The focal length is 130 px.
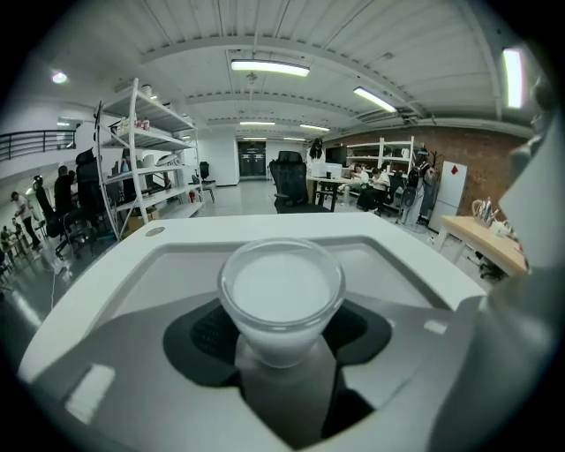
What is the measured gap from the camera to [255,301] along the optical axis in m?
0.050

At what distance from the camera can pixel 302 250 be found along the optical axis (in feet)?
0.212

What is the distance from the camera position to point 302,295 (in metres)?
0.052

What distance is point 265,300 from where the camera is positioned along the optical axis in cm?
5.0

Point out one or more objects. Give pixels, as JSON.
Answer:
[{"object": "cup", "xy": [281, 295]}]

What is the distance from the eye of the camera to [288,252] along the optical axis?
0.213 ft

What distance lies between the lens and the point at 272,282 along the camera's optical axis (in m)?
0.056

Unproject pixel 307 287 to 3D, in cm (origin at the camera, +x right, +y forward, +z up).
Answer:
(1.2, 5.4, -2.6)

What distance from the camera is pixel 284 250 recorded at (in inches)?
2.58

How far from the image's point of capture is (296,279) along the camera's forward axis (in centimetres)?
5.7
